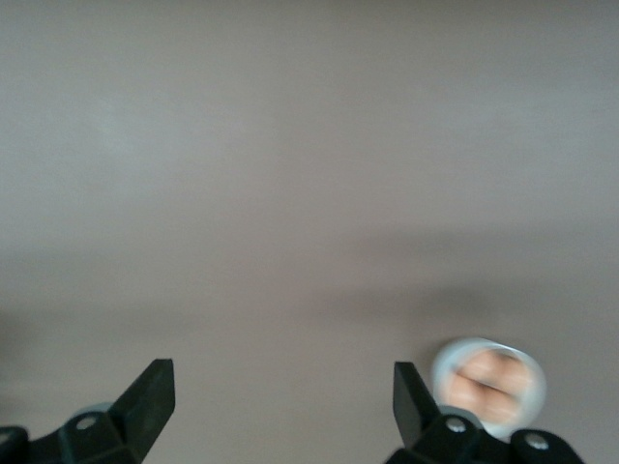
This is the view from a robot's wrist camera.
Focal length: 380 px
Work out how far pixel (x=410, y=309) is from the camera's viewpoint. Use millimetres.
475 millimetres
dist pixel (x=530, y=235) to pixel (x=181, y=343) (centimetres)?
45.9 centimetres
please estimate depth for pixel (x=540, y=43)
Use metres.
0.430 metres
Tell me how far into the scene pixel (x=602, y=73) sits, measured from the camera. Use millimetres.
438 millimetres
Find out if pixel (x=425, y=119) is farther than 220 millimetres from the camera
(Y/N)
Y
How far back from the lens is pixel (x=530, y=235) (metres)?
0.465 metres
